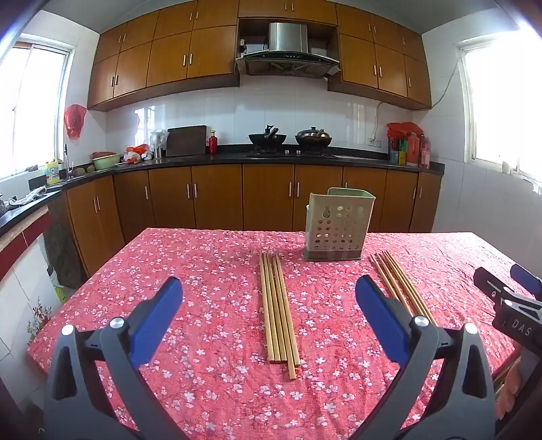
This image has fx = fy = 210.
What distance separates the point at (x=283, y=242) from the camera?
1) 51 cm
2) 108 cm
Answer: 1)
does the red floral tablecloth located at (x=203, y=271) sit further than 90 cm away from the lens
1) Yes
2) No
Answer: 2)
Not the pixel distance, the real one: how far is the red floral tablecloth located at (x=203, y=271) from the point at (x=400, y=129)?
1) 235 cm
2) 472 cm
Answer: 1)
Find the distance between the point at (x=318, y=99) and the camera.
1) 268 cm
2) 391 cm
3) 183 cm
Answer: 3)
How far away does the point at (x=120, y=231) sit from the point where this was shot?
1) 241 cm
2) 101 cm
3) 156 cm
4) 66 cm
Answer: 3)
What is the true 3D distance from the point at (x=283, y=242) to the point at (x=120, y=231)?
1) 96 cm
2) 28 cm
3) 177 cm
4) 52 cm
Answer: 3)
